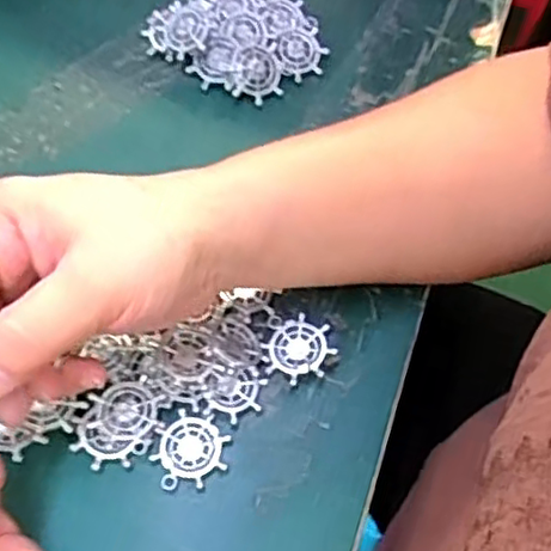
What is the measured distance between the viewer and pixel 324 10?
0.42 m

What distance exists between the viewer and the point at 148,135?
1.260ft

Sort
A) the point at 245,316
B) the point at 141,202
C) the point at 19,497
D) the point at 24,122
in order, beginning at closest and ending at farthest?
the point at 141,202 < the point at 19,497 < the point at 245,316 < the point at 24,122

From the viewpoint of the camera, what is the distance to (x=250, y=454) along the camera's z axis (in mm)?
318

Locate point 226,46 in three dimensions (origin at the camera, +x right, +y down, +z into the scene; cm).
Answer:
(-2.4, -11.4, 39.6)

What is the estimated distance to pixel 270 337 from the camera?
1.111 feet

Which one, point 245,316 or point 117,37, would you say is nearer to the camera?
point 245,316

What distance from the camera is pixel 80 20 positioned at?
414mm

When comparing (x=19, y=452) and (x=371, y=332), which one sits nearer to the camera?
(x=19, y=452)

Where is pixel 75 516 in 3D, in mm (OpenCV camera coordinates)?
(-81, 98, 302)

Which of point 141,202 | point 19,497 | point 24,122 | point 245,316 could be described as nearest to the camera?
point 141,202

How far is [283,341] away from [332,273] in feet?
0.14

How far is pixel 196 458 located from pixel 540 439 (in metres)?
0.14

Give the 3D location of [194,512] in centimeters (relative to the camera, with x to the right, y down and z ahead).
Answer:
(-3.3, 9.8, 30.5)

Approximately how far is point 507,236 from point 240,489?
15.6 centimetres

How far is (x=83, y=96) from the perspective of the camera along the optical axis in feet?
1.29

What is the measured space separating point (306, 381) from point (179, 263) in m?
0.10

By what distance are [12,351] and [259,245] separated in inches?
3.84

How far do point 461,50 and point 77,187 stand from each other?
0.25 m

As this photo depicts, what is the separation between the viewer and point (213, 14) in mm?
406

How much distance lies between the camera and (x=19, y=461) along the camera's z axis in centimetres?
30.7

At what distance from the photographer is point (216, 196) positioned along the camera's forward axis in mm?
277

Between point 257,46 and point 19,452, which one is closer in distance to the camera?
point 19,452
